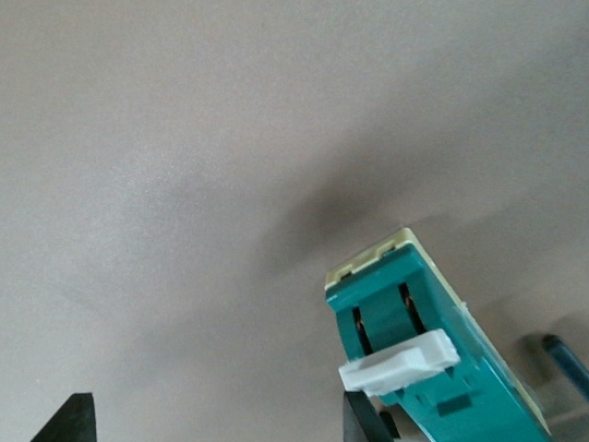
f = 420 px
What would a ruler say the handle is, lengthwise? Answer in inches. About 1.7 inches.
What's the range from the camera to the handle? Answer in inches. It's about 6.0 inches away.
